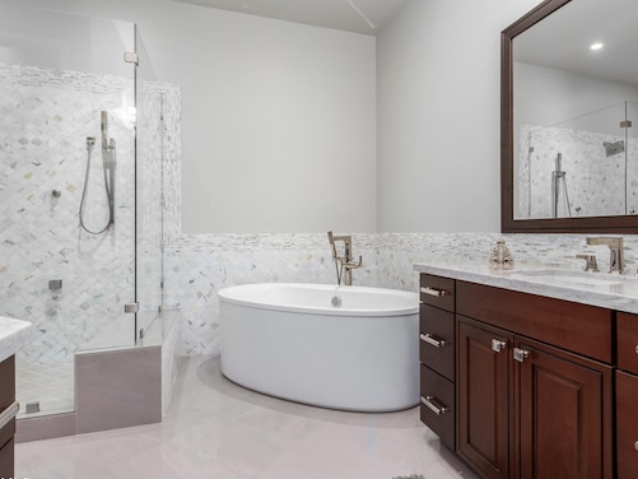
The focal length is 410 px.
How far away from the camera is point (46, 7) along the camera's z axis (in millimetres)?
3140

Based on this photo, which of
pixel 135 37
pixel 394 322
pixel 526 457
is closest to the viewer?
pixel 526 457

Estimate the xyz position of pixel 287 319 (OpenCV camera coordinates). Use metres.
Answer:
(-0.19, 0.48, 2.52)

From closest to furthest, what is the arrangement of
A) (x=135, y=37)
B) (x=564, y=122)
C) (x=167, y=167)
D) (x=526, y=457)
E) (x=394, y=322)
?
(x=526, y=457) < (x=564, y=122) < (x=394, y=322) < (x=135, y=37) < (x=167, y=167)

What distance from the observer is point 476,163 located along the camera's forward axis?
2400 millimetres

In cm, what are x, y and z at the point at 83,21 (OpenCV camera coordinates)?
(-155, -144, 283)

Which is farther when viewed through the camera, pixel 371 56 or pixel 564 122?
pixel 371 56

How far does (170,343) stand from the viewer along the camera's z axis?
2.67 m

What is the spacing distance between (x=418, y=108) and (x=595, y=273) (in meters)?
1.88

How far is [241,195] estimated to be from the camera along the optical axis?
351 cm

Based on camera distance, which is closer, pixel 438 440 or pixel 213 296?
pixel 438 440

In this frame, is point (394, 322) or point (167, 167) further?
point (167, 167)

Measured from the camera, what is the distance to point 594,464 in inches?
41.2

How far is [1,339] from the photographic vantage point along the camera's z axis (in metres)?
0.73

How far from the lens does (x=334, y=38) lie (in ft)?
12.1

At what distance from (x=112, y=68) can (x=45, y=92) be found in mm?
496

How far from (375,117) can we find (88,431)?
315 cm

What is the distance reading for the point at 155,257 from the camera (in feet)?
10.1

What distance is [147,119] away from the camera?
293 cm

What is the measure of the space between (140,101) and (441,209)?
2.14 m

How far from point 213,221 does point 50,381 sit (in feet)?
4.96

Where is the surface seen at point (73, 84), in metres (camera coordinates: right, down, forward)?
(-1.73, -1.09, 3.04)

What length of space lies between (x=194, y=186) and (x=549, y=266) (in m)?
2.65
